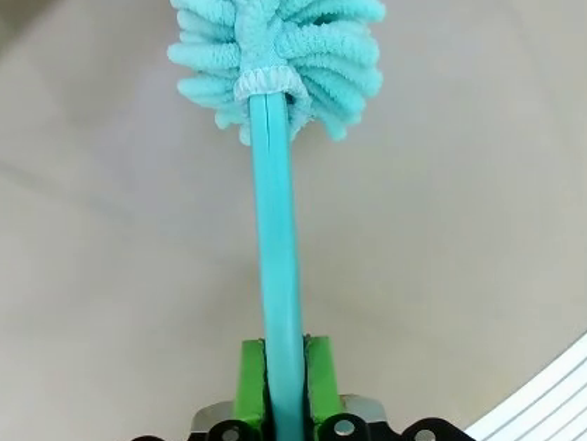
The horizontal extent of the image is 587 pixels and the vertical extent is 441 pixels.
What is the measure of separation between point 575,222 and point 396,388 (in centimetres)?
16.9

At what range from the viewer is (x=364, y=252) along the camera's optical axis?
319 mm

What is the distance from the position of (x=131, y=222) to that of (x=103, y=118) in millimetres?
70

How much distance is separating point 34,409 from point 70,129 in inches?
8.36

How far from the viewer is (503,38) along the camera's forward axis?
300 mm

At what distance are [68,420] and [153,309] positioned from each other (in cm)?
12.0

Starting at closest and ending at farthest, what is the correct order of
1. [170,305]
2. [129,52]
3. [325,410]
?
[325,410], [129,52], [170,305]

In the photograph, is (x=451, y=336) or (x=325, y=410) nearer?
(x=325, y=410)

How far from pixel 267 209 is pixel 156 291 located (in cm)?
22.0

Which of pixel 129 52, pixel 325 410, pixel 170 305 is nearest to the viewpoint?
pixel 325 410

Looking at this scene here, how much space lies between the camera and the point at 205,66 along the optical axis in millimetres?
122

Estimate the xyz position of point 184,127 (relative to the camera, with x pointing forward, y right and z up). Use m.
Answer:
(0.307, -0.067, 0.058)

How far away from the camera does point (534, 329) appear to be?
0.328 metres

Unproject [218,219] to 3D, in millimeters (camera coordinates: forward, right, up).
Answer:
(315, -47, 0)

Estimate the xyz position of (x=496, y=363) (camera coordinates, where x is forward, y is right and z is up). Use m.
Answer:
(0.331, 0.144, -0.099)

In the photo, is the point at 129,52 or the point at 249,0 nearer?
the point at 249,0

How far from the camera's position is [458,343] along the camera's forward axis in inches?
12.94

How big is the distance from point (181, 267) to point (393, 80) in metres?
0.178

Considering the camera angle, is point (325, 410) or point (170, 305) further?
point (170, 305)

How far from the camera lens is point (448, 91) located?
0.305 metres

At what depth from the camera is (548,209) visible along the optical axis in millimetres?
316

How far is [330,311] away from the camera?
32.4cm

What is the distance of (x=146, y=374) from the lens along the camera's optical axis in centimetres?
33.0
